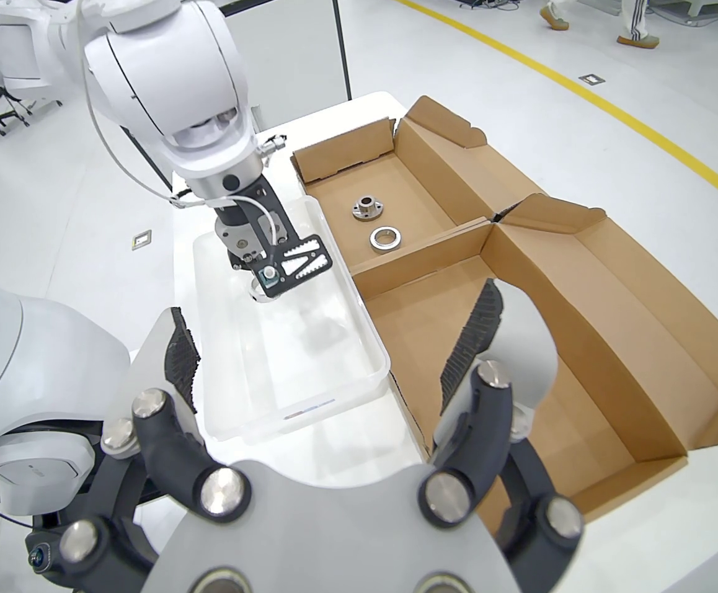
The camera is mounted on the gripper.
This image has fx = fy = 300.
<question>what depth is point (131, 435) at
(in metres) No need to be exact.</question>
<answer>0.07</answer>
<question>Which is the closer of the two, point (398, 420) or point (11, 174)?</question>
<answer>point (398, 420)</answer>
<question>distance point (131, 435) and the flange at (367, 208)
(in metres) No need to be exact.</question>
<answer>0.50</answer>
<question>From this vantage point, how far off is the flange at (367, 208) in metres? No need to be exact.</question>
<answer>0.52</answer>
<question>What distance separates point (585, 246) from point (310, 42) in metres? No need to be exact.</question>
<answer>0.94</answer>
